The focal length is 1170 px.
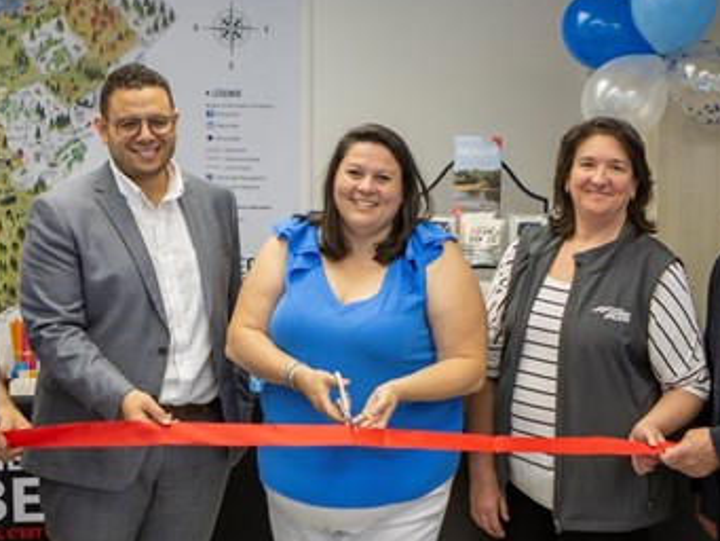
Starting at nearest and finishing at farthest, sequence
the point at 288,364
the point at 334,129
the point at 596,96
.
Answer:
the point at 288,364 < the point at 596,96 < the point at 334,129

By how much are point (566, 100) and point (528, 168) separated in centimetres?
37

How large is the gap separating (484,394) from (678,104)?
201 centimetres

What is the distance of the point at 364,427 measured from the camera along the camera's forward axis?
230cm

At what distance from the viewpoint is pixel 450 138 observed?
5.46 meters

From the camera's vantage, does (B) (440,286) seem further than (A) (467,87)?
No

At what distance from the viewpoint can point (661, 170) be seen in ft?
14.0

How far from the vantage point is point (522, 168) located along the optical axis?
5.52 meters

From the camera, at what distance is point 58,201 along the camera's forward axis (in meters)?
2.50

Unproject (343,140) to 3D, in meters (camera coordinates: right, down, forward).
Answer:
(-0.03, -0.27, 2.42)

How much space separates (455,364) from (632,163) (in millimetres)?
597

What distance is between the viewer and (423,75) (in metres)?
5.43

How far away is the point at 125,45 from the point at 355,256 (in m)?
3.34

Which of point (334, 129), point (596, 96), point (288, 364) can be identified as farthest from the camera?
point (334, 129)

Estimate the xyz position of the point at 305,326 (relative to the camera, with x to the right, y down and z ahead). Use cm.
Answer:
(-11, 11, 236)

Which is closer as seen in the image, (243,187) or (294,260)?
(294,260)

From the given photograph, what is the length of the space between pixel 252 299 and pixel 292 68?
10.5 feet

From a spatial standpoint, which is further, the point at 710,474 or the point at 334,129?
the point at 334,129

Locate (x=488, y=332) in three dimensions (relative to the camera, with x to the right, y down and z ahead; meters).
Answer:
(0.29, 0.14, 2.62)

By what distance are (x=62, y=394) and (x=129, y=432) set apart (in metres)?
0.24

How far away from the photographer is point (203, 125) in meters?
5.46

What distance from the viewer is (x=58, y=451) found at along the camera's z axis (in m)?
2.50

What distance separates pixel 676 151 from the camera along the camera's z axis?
4273 millimetres
